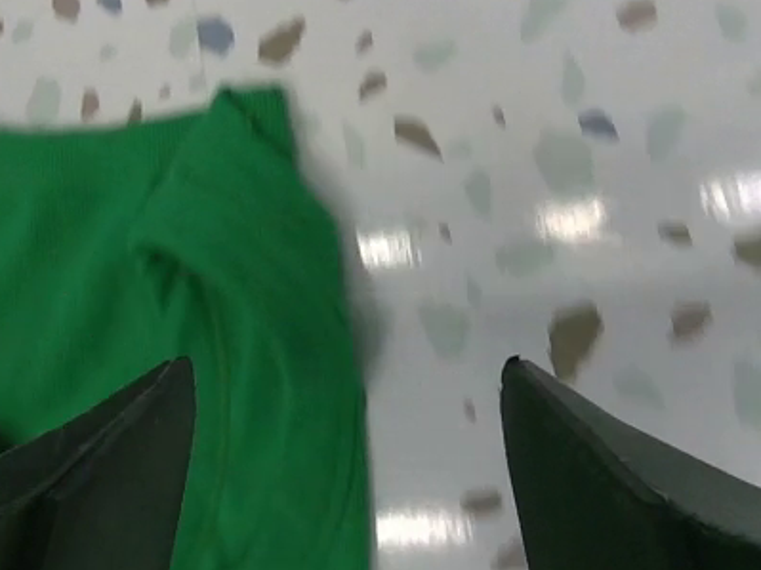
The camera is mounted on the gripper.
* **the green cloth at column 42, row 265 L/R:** left
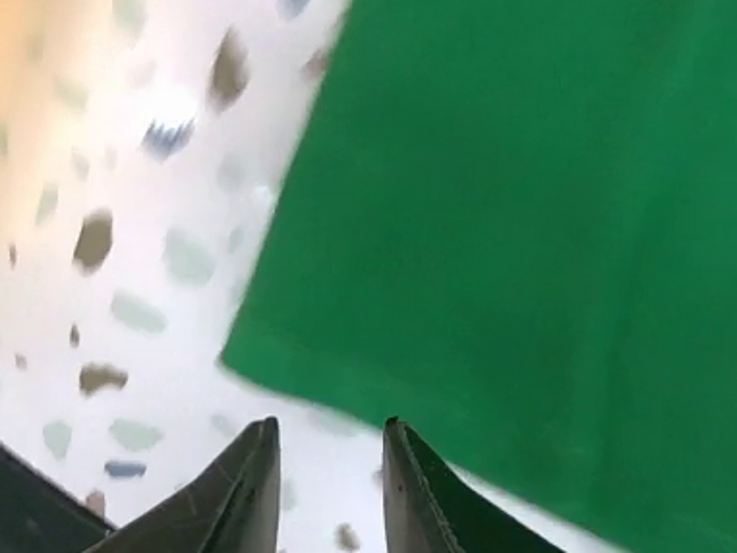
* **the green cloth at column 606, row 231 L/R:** right
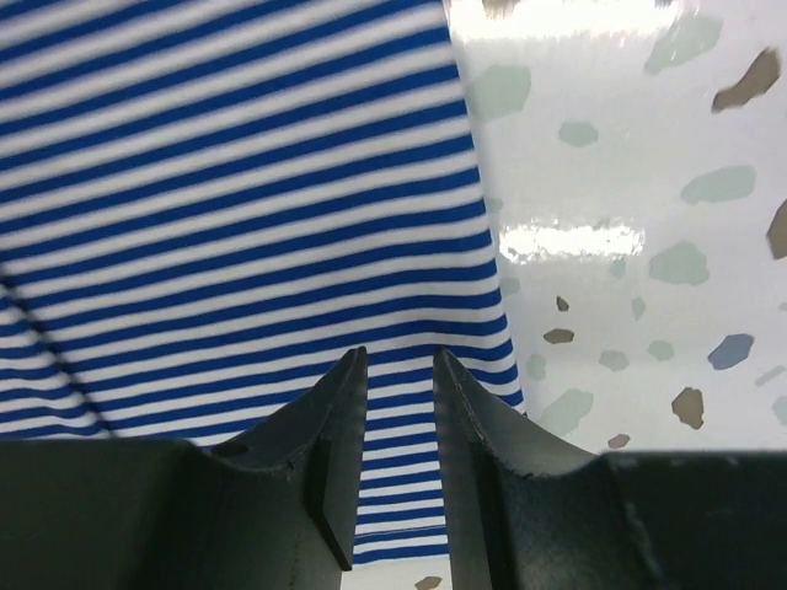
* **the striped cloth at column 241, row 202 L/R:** left
